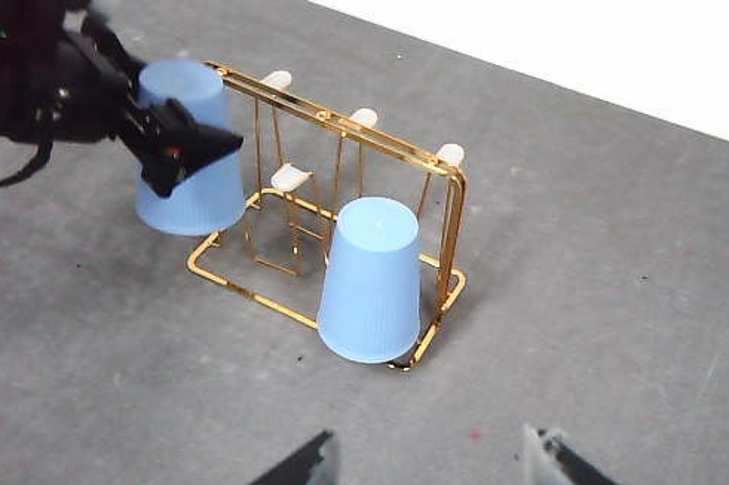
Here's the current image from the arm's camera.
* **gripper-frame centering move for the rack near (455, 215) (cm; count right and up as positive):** 1, -4
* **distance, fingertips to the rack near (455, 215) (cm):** 38
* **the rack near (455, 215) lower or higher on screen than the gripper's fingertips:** higher
